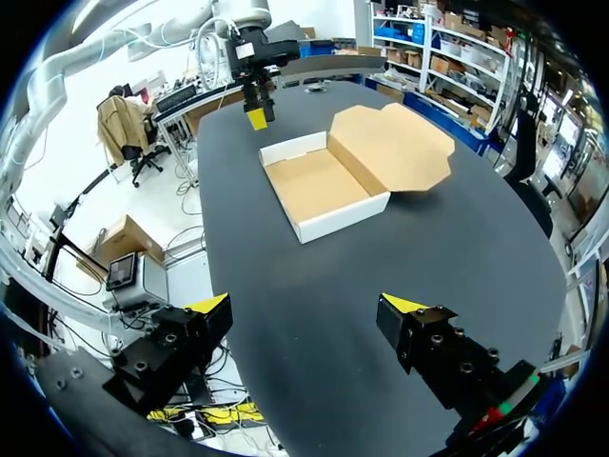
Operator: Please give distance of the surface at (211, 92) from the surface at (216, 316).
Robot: 149.1 cm
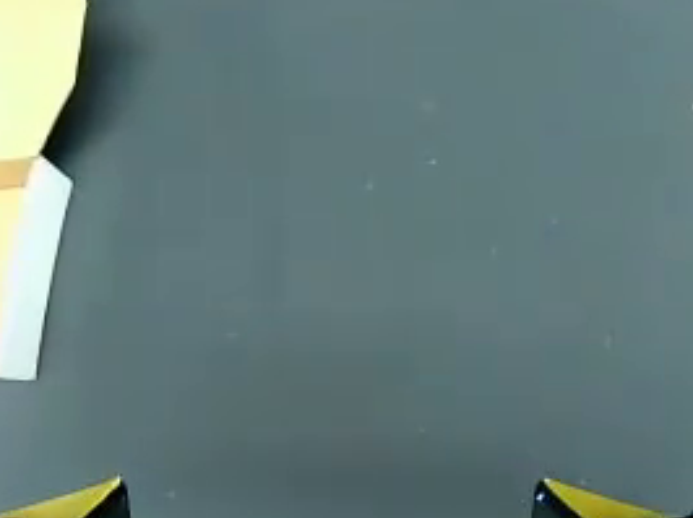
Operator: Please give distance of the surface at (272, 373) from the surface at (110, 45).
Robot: 28.5 cm
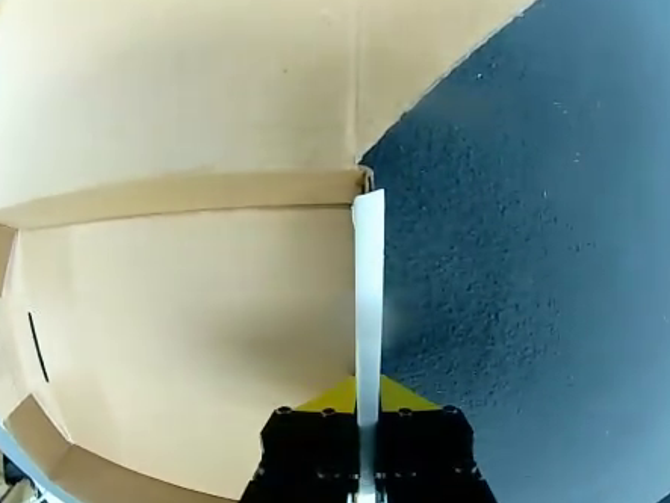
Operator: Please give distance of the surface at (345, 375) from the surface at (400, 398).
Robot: 2.7 cm
